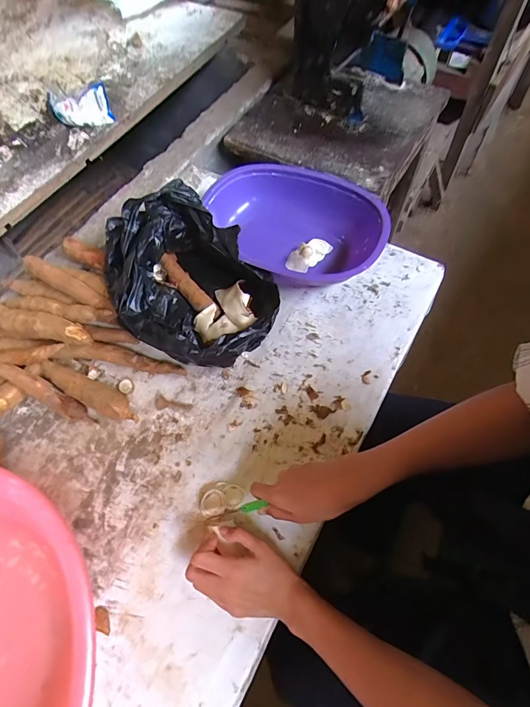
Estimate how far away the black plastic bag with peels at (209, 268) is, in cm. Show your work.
Edges: (107, 219), (258, 346)
Real size ≈ 29.7 cm
Size in pixels = √((258 − 107)² + (346 − 219)²) = 197 px
Focal length ≈ 370 px
Distance = focal length × real size / size in pixels = 370 × 29.7 / 197 = 55.8 cm
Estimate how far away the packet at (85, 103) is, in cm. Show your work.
Edges: (48, 105), (110, 105)
Real size ≈ 12.8 cm
Size in pixels = 110 − 48 = 62 px
Distance = focal length × real size / size in pixels = 370 × 12.8 / 62 = 76.4 cm
